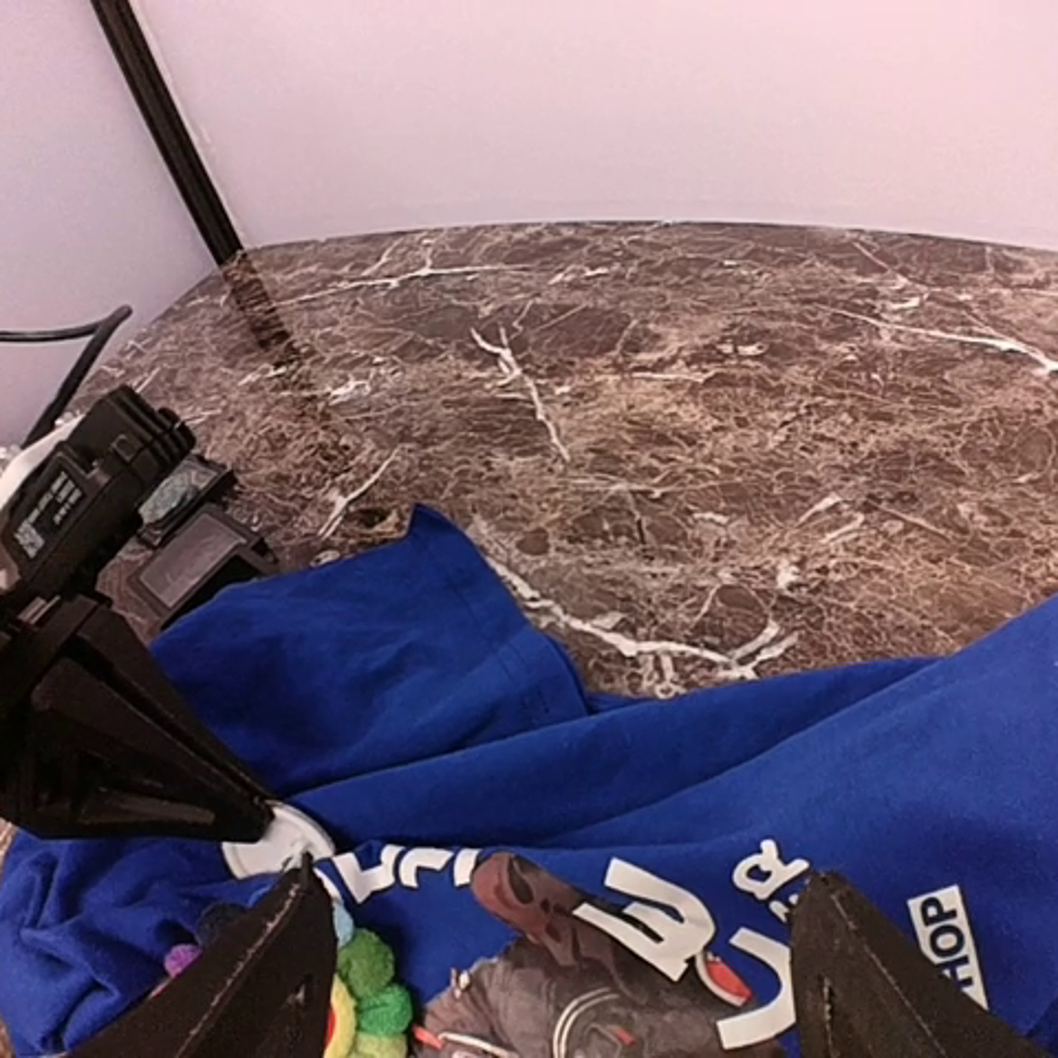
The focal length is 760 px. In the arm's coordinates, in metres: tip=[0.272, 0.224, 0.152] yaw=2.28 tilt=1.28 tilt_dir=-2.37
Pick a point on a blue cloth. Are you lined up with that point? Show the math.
Blue cloth: at (395, 677)
Spot straight below the gripper: (652, 1021)
Gap right in the picture ≈ -0.093 m
Gap up in the picture ≈ 0.137 m
Picture right, in the arm's axes = (cos(yaw), sin(yaw)) = (cos(2.28), sin(2.28)) = (-0.651, 0.759)
Picture up, in the arm's axes = (-sin(yaw), cos(yaw)) = (-0.759, -0.651)
Move = gap right × picture right + gap up × picture up = -0.093 × (-0.651, 0.759) + 0.137 × (-0.759, -0.651) = (-0.043, -0.160) m
Goal = tip + move = (0.272, 0.224) + (-0.043, -0.160) = (0.229, 0.064) m
Length of the move = √((-0.043)² + (-0.160)²) = 0.166 m
Lined up (within 0.02 m)? 0.166 ≥ 0.02, so no
